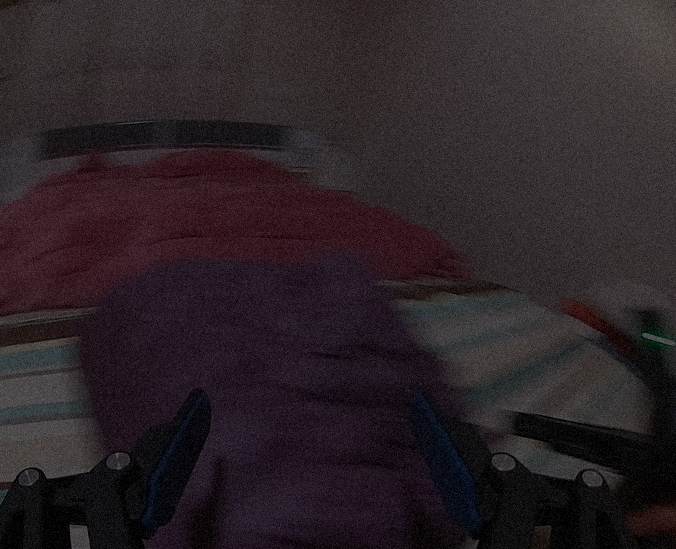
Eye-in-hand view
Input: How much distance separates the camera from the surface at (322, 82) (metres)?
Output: 2.50
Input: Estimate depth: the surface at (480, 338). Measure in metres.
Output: 0.63
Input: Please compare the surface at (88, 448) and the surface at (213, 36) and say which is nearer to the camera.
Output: surface at (88, 448)
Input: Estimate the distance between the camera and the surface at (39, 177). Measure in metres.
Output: 1.58
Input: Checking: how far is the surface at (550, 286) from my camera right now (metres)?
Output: 1.41
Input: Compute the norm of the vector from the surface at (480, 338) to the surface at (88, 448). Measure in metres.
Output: 0.66
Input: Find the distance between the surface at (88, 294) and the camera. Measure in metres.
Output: 0.53
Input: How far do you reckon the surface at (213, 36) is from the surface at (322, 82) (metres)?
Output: 0.97
